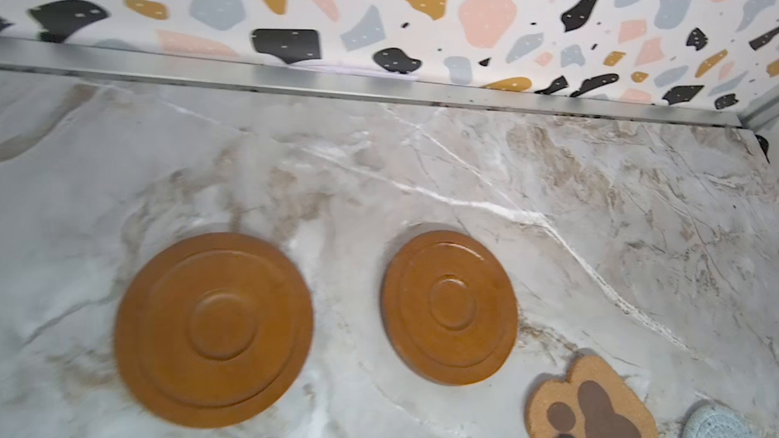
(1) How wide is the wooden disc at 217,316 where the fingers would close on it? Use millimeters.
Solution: Approx. 107 millimeters.
